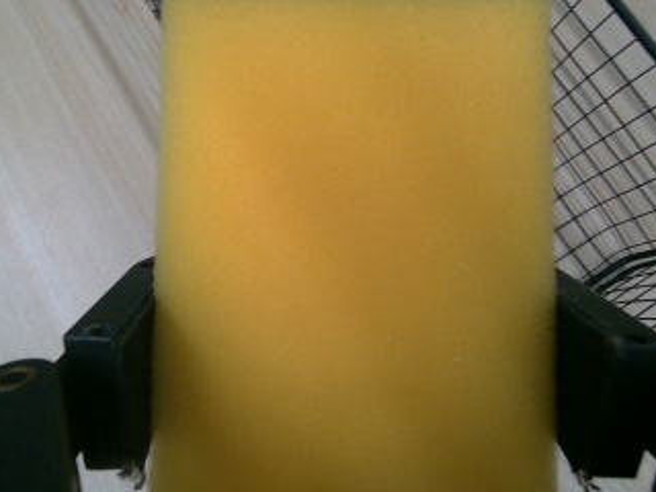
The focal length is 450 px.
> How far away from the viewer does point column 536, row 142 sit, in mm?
75 mm
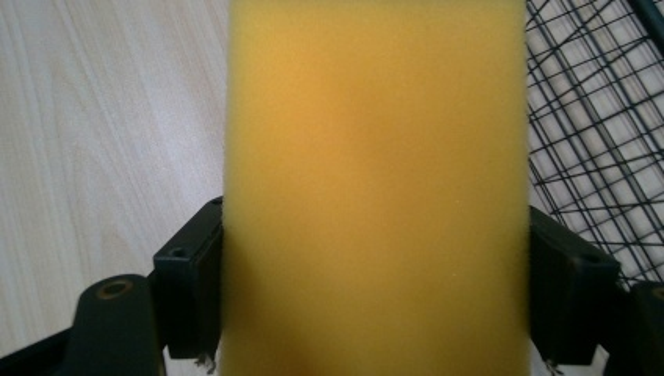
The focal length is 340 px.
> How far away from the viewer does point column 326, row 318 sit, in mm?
71 mm
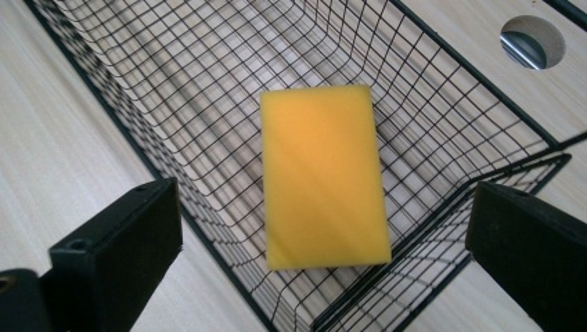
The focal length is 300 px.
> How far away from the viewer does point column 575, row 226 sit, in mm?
62 mm
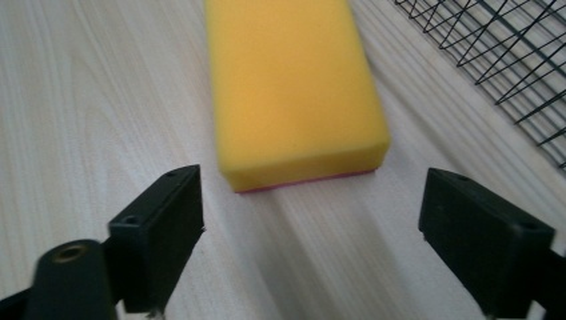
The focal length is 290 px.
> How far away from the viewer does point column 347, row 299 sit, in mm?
121 mm
